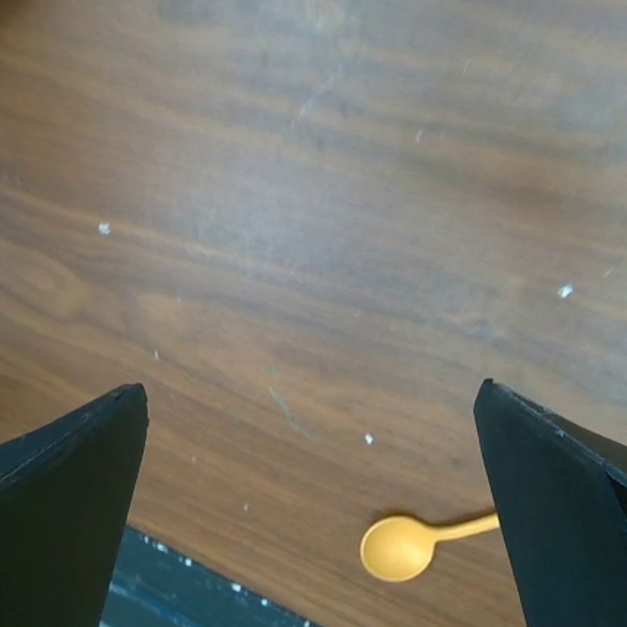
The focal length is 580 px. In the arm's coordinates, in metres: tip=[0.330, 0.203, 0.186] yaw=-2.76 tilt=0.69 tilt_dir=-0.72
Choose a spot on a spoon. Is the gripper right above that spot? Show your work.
Spoon: at (396, 550)
Going straight down, the gripper lands at: (427, 276)
Gap right in the picture ≈ -0.010 m
Gap up in the picture ≈ -0.173 m
Picture right, in the arm's axes = (cos(yaw), sin(yaw)) = (cos(-2.76), sin(-2.76)) = (-0.928, -0.372)
Picture up, in the arm's axes = (-sin(yaw), cos(yaw)) = (0.372, -0.928)
Move = gap right × picture right + gap up × picture up = -0.010 × (-0.928, -0.372) + (-0.173) × (0.372, -0.928) = (-0.055, 0.164) m
Goal = tip + move = (0.330, 0.203) + (-0.055, 0.164) = (0.275, 0.367) m
Distance to move = √((-0.055)² + 0.164²) = 0.173 m
Lined up (within 0.02 m)? 0.173 ≥ 0.02, so no
